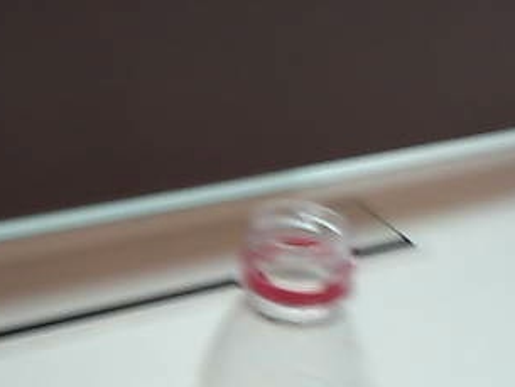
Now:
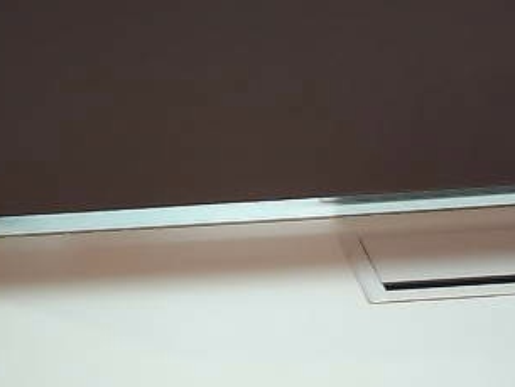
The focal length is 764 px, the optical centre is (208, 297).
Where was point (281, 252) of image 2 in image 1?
out of view
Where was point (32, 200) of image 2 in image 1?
out of view
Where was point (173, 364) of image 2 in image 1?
out of view
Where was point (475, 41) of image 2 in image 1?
[45, 80]
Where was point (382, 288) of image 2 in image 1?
out of view
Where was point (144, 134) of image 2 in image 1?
out of view
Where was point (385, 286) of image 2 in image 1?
out of view
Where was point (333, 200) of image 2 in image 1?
out of view
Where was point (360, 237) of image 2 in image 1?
out of view
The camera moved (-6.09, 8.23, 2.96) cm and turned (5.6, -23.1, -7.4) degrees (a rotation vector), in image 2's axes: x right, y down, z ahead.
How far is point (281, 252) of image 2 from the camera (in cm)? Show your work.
Same point in image 1: out of view, so can't triangulate
Depth ~ 59.0 cm
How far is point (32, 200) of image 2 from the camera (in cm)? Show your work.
Same point in image 1: out of view, so can't triangulate
Depth ~ 62.8 cm
